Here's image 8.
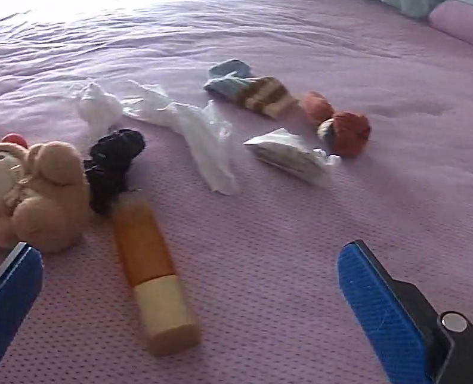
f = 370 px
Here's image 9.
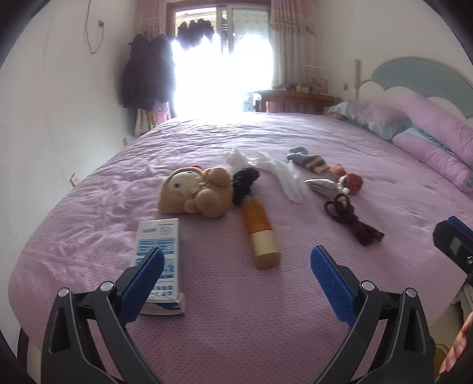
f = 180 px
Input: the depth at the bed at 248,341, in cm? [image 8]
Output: Close to 19.8 cm.
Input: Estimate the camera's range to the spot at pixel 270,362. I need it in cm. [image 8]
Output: The depth is 18.8 cm.
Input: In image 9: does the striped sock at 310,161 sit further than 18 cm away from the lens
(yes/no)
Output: Yes.
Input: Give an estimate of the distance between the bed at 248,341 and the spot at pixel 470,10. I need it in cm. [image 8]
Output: Close to 106.4 cm.
